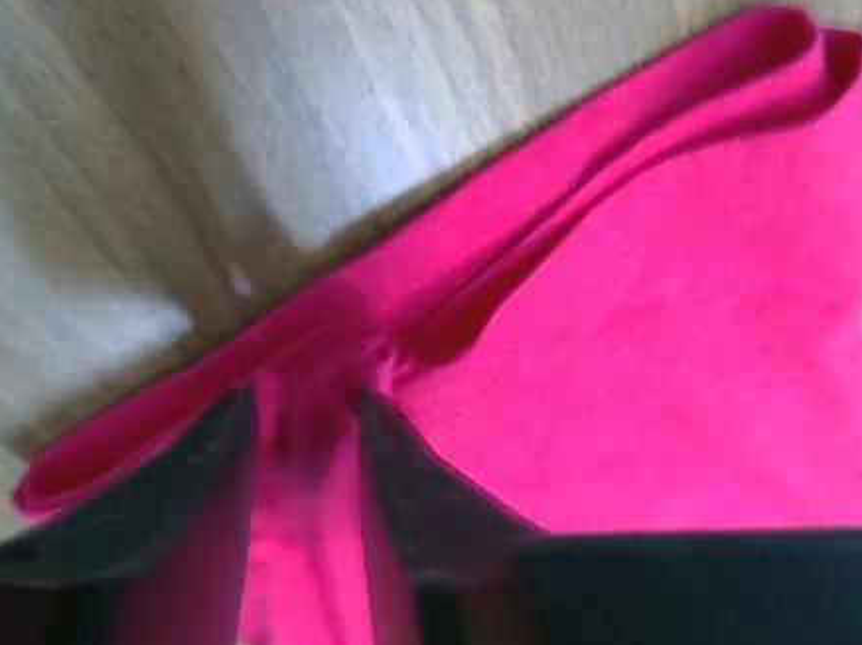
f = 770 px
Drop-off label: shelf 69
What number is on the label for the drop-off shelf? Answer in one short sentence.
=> The drop-off label says shelf 69.
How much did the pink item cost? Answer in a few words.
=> Can't tell from the photo.
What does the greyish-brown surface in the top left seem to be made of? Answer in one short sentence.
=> It seems to be made of wood or a wood-look material.
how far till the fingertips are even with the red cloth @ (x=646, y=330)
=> 1.1 inches.
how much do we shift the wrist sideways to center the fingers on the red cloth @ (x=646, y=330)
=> Right by 3.1 inches.
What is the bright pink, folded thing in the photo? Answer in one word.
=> Cloth
